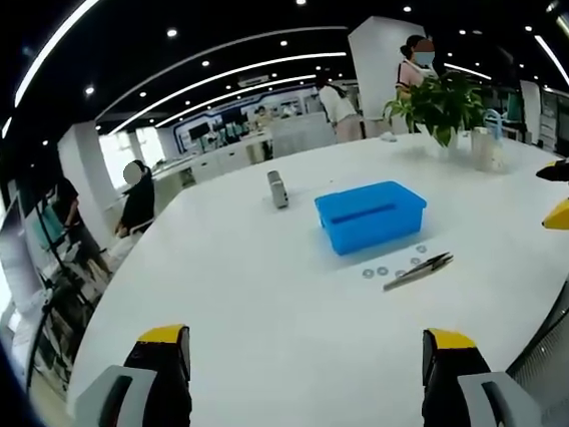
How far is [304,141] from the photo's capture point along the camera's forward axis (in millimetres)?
1654

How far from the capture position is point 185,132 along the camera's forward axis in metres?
4.852

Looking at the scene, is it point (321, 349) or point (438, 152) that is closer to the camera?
point (321, 349)

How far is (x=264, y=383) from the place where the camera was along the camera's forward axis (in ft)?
0.542

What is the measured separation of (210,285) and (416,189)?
49.5 cm

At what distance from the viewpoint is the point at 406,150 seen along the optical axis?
0.755m

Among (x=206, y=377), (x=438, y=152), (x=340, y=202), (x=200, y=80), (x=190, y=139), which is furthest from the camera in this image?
(x=190, y=139)

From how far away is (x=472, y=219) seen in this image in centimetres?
28.3

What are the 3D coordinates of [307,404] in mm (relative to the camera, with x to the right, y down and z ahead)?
(15, 177, 135)

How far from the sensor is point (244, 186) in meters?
0.783

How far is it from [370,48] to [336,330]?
4030mm

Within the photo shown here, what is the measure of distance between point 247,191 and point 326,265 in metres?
0.479

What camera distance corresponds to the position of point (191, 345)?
225 millimetres

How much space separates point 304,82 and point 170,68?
3.336 metres

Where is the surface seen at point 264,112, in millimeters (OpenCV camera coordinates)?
(-513, -2428, 4671)

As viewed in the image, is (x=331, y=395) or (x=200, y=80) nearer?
(x=331, y=395)

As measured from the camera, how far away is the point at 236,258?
1.261 ft
